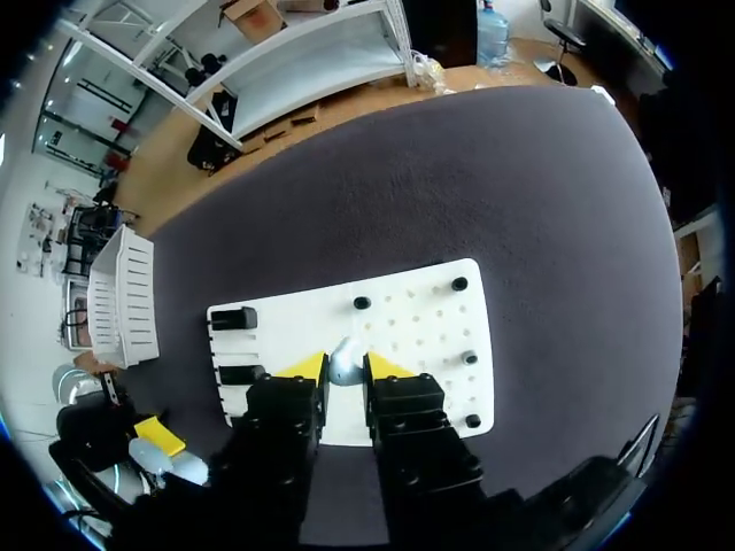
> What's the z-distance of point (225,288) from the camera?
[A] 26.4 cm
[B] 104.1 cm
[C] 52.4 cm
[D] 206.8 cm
A
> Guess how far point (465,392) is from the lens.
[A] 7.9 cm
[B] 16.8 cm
B
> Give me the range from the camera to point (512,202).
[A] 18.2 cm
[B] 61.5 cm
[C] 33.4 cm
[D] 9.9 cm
A
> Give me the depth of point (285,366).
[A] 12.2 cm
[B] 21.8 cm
B
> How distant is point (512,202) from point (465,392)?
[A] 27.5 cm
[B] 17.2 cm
B
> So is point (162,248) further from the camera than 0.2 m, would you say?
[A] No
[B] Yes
B
